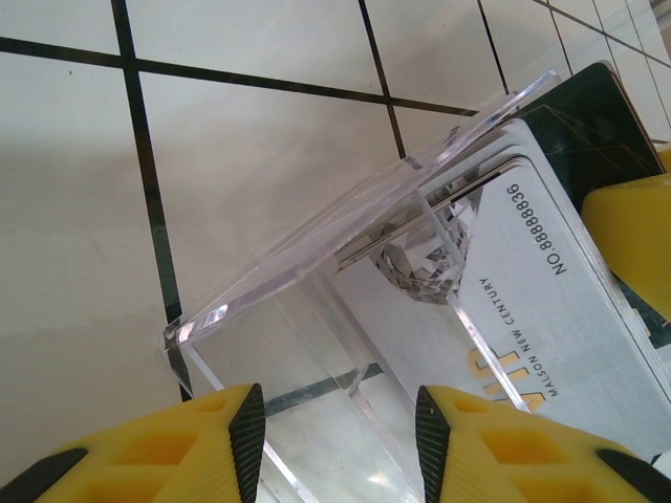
For point (164, 343) and point (536, 433), whose distance to the camera is larger?
A: point (164, 343)
B: point (536, 433)
A
Which sits closer to the camera, point (352, 107) or point (98, 127), in this frame?
A: point (352, 107)
B: point (98, 127)
B
Please report the distance between the lens and point (289, 322).
A: 0.12 m
B: 0.07 m
A
